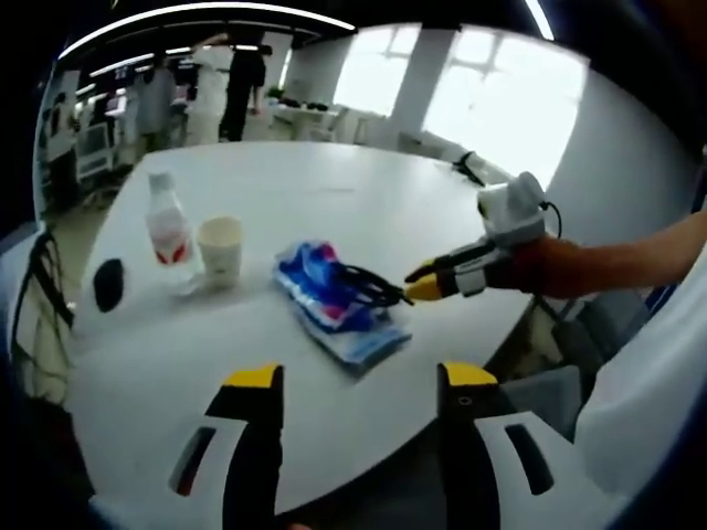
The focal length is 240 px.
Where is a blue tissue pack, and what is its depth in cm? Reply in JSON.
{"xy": [359, 334], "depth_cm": 29.8}
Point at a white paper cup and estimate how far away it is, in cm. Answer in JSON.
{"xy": [219, 234], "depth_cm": 27.6}
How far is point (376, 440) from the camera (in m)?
0.203
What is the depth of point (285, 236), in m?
0.430
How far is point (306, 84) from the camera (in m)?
4.279
